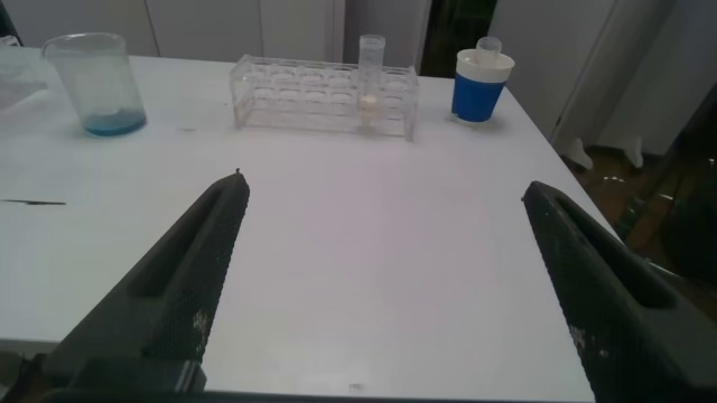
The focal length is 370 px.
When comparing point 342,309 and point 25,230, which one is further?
point 25,230

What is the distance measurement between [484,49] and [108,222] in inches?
19.18

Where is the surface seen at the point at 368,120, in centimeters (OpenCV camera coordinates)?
(1.6, -11.4, 48.7)

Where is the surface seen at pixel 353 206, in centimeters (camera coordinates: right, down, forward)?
(-0.2, 0.1, 37.8)

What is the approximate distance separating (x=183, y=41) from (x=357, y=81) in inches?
45.99

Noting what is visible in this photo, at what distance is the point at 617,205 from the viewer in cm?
154.8

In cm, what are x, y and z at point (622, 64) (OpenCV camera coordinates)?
(113.8, -60.3, 153.4)

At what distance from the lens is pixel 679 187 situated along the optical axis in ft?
4.695

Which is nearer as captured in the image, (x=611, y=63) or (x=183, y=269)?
(x=183, y=269)

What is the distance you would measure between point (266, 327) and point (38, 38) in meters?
1.552

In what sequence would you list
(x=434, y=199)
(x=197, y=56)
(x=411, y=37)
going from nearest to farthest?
(x=434, y=199), (x=411, y=37), (x=197, y=56)

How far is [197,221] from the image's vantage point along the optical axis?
9.7cm

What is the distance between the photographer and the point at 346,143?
472 millimetres

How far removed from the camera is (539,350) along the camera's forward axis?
0.269m

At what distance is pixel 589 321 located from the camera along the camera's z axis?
0.086 m

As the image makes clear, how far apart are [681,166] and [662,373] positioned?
3.902ft

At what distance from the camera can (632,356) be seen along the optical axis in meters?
0.071

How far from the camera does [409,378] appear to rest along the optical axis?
24.8 centimetres

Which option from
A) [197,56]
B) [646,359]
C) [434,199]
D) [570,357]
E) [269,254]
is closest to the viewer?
[646,359]

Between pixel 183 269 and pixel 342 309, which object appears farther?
pixel 342 309

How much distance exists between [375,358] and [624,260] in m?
0.203

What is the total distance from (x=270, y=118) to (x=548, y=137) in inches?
59.13

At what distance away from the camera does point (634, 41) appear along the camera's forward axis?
1476 mm
